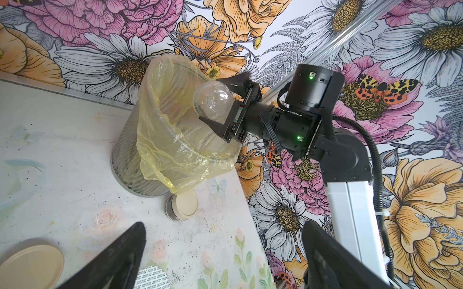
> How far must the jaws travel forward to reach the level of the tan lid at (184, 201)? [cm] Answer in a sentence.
The forward offset of the tan lid at (184, 201) from the gripper's fingertips along the gripper's pointing direction is 26.8 cm.
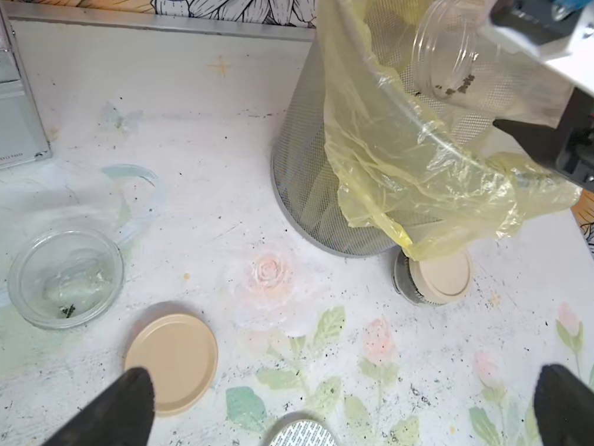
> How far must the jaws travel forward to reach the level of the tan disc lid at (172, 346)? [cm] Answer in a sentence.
The forward offset of the tan disc lid at (172, 346) from the gripper's fingertips along the gripper's pointing direction is 19.6 cm.
